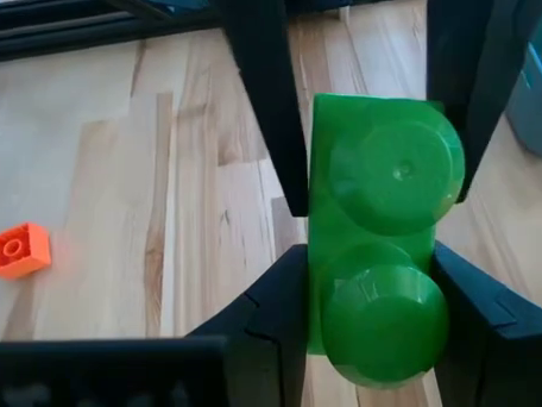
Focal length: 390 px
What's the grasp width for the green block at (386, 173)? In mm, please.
29 mm
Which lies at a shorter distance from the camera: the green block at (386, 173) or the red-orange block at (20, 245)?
the green block
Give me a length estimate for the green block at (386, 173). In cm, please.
6.2 cm
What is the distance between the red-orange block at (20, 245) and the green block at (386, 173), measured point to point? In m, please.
0.322 m
